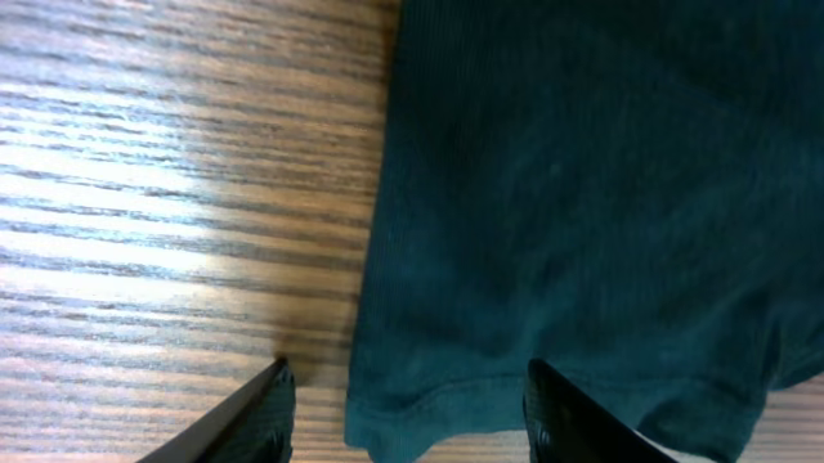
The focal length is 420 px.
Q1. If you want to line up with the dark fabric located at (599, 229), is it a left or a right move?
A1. Hmm, right.

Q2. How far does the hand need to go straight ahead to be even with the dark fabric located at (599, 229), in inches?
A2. 0.2 inches or so.

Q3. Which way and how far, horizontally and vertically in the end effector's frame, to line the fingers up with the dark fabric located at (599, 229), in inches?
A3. It's 1.5 inches to the right and 1.4 inches up.

